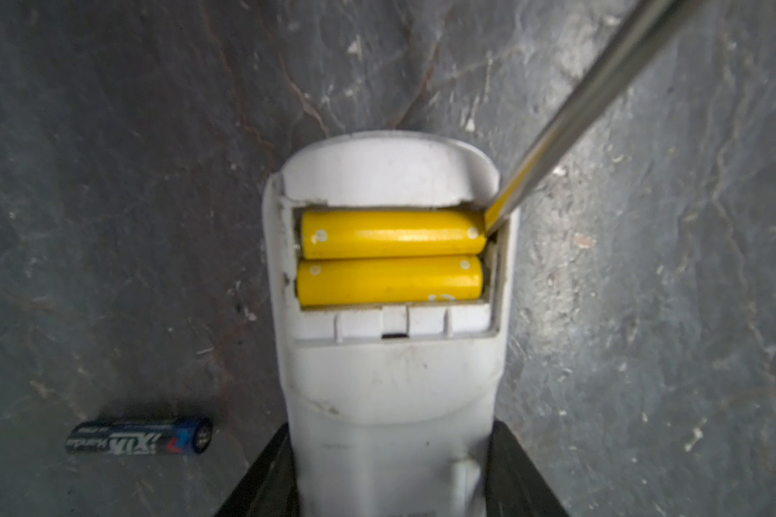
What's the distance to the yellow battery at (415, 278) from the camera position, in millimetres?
I'd say 73 mm.
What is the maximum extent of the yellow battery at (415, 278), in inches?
Estimated 1.7 in.
